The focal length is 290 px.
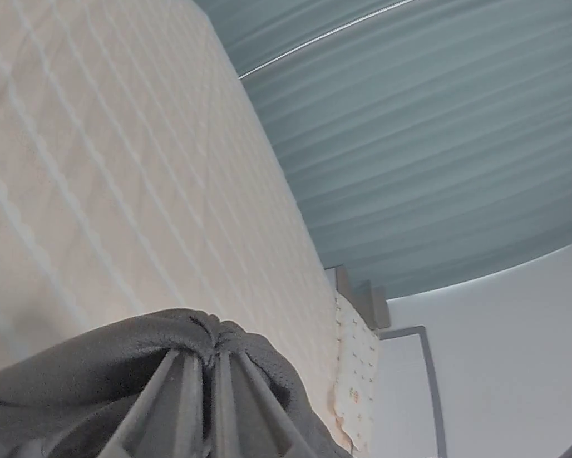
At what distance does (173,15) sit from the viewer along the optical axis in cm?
70.5

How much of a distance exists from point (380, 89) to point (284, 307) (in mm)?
1151

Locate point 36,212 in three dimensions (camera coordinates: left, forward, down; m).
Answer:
(0.266, 0.236, -0.012)

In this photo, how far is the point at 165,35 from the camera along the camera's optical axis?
24.39 inches

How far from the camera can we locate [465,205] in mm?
1636

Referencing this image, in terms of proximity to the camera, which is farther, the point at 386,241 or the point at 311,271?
the point at 386,241

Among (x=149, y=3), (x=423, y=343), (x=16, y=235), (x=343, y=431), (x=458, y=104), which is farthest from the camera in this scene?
(x=423, y=343)

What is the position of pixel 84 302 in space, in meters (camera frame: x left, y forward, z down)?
(0.225, 0.275, 0.092)

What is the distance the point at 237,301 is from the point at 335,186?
1.186 metres

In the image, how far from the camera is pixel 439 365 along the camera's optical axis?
1.495m

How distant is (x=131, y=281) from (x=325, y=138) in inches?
54.07

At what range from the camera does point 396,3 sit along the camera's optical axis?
45.17 inches

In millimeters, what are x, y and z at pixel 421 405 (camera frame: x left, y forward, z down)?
(-706, 1320, 863)

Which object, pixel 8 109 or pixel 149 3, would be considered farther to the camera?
pixel 149 3

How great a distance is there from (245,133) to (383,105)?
0.829m

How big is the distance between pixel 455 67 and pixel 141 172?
1.557 meters

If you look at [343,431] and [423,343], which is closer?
[343,431]

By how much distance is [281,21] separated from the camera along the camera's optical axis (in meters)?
1.238

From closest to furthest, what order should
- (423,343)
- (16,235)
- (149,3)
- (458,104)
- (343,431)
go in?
(16,235), (149,3), (343,431), (458,104), (423,343)

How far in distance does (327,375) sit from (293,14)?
162.9 cm

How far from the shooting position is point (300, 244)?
125.9 centimetres

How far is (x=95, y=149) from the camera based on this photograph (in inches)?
13.19

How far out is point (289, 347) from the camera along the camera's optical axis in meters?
0.846
